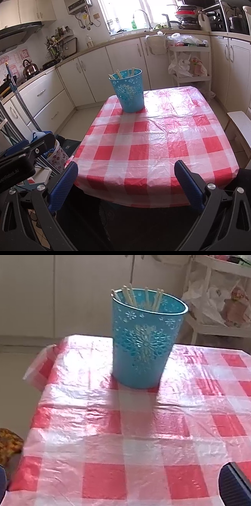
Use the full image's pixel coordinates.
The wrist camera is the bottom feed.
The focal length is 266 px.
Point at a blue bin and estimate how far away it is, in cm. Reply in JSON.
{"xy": [147, 341], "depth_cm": 43.0}
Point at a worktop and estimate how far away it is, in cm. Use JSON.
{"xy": [156, 464], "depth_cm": 35.7}
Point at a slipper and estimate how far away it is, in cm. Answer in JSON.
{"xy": [4, 444], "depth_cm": 79.4}
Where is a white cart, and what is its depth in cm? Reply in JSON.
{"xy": [227, 296], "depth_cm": 96.1}
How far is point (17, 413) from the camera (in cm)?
102.9
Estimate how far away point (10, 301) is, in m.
1.25
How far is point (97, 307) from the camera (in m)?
1.28
